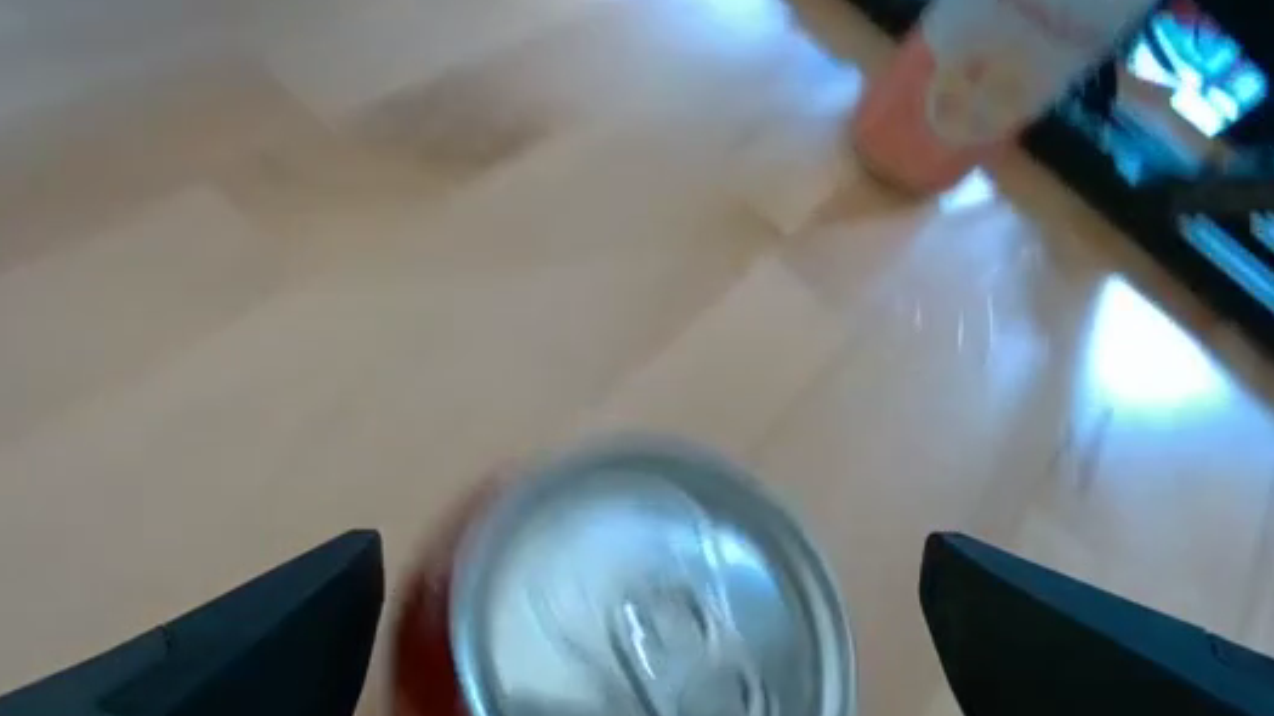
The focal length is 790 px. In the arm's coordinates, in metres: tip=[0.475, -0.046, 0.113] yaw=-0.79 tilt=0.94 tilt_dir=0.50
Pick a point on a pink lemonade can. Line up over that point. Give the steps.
Pink lemonade can: pixel (1010, 37)
Going straight down, the gripper lands at: (463, 714)
Offset right in the picture: about 0.172 m
Offset up in the picture: about 0.241 m
Picture right, in the arm's axes = (cos(yaw), sin(yaw)) = (cos(-0.79), sin(-0.79)) = (0.704, -0.710)
Picture up, in the arm's axes = (-sin(yaw), cos(yaw)) = (0.710, 0.704)
Move = offset right * picture right + offset up * picture up = 0.172 * (0.704, -0.710) + 0.241 * (0.710, 0.704) = (0.292, 0.048) m
Target = tip + move = (0.475, -0.046) + (0.292, 0.048) = (0.767, 0.002) m
Length of the move = sqrt(0.292^2 + 0.048^2) = 0.296 m
Lined up already (within 0.02 m)? 0.296 >= 0.02, so no
